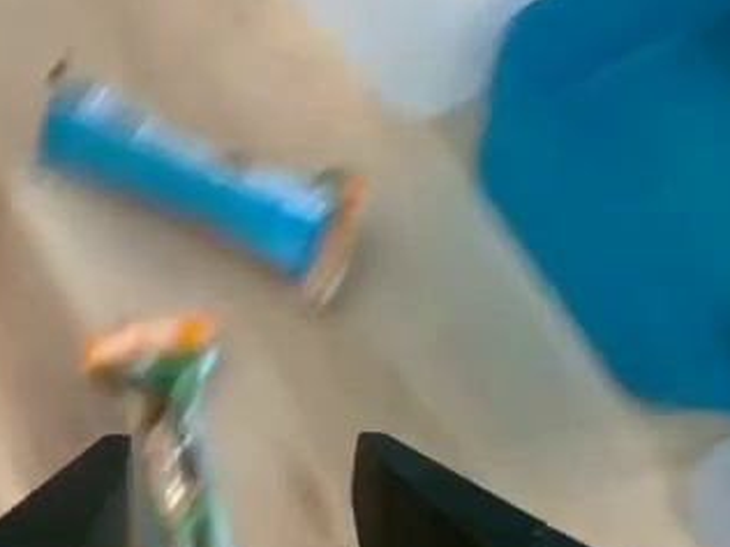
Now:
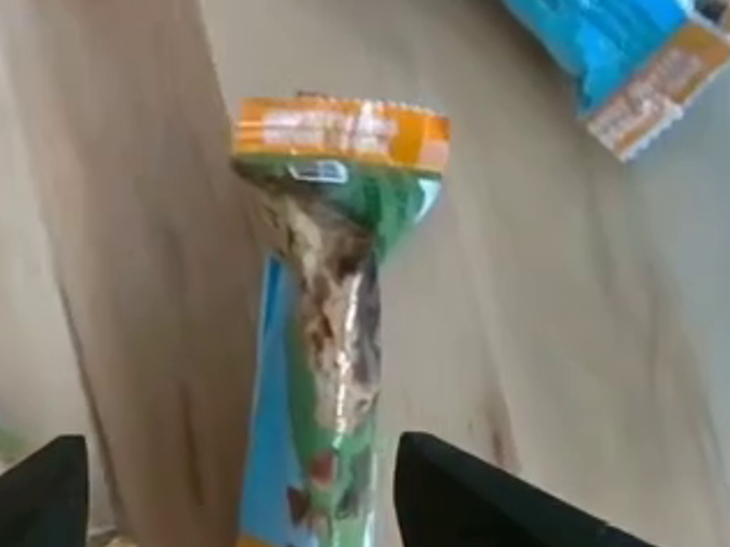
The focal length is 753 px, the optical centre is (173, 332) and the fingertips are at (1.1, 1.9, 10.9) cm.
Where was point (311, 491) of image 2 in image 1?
out of view
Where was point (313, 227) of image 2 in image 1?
[137, 398]
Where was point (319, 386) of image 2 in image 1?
[159, 491]
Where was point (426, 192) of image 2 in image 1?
[206, 358]
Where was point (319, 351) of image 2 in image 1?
[154, 470]
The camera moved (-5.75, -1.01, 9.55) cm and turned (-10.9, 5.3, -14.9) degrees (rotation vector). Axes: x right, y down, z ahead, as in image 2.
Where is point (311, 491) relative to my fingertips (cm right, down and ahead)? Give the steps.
In image 1: out of view, so can't triangulate
Estimated depth ≈ 13.4 cm
Right of the camera = (x − centre x) × depth / focal length = (311 − 173) × 13.4 / 753 = 2.5 cm
Down from the camera = (y − centre y) × depth / focal length = (491 − 332) × 13.4 / 753 = 2.8 cm
Offset = (right, down, depth) − fingertips = (2.5, 2.8, 13.4) − (1.1, 1.9, 10.9) = (1.4, 0.9, 2.5) cm
Between the fingers? no
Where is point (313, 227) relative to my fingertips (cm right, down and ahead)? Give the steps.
In image 1: (137, 398)
Lens distortion: small
Corrected for the turn = (137, 398) rotated by (10.9, -5.3, 14.9) degrees = (70, 235)
Disparity in x = 70 − 313 = -243 px
Pixels from centre = 70 − 173 = -103 px
Depth = (focal length × move right − pixels from centre × move ahead) / disparity = (753 × (-5.75) − (-103) × 9.55) / (-243) = (-4329.75 − (-983.65)) / (-243) = -3346.1 / (-243) = 13.8 cm
Right of the camera = (x − centre x) × depth / focal length = (313 − 173) × 13.8 / 753 = 2.6 cm
Down from the camera = (y − centre y) × depth / focal length = (227 − 332) × 13.8 / 753 = -1.9 cm
Offset = (right, down, depth) − fingertips = (2.6, -1.9, 13.8) − (1.1, 1.9, 10.9) = (1.5, -3.8, 2.9) cm
Between the fingers? no
